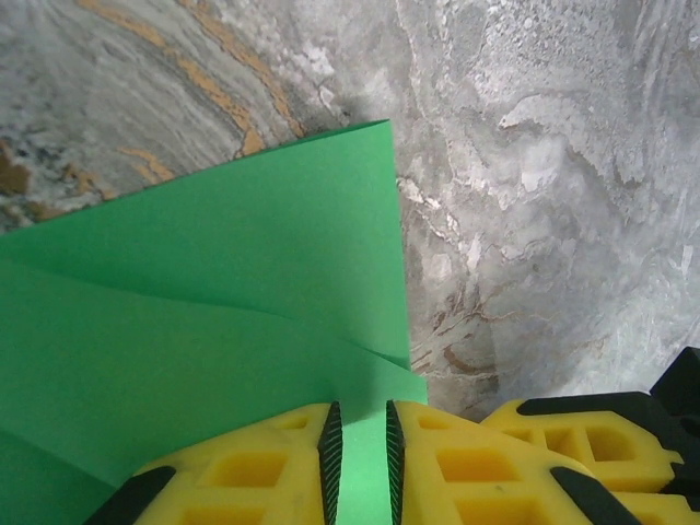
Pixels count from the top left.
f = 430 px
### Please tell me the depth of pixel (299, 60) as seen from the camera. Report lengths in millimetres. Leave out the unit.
67

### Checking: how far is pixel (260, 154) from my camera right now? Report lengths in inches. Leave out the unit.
2.6

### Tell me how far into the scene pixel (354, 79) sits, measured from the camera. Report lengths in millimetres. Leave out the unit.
74

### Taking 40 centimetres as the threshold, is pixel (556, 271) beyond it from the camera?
No

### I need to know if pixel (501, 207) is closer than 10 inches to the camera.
Yes

